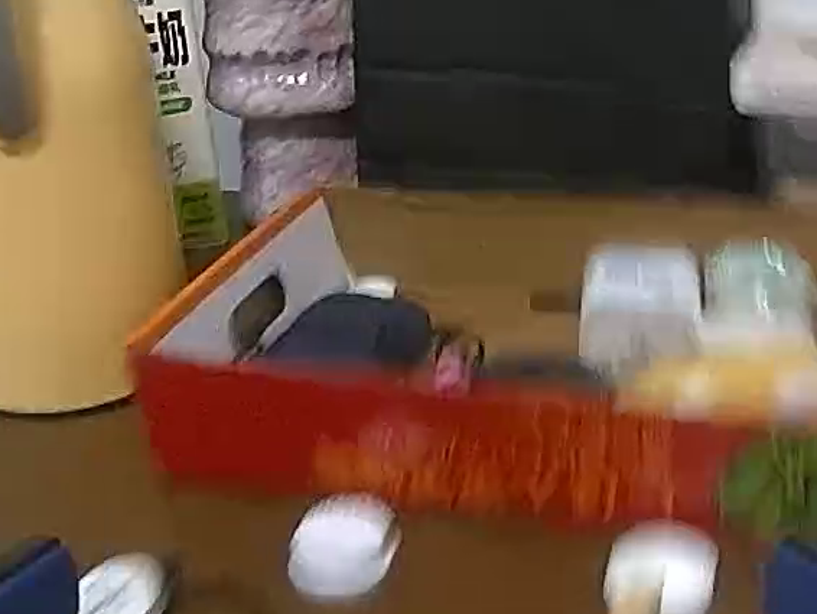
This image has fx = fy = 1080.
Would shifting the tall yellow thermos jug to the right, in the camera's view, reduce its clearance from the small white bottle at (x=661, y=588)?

yes

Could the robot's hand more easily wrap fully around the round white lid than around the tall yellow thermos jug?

yes

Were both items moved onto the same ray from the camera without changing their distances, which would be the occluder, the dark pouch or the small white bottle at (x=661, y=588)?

the small white bottle

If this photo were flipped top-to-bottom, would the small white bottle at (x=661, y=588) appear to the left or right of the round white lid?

right

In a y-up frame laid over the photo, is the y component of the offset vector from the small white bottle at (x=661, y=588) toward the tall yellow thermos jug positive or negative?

positive

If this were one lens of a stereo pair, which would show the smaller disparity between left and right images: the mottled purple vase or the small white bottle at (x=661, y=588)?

the mottled purple vase

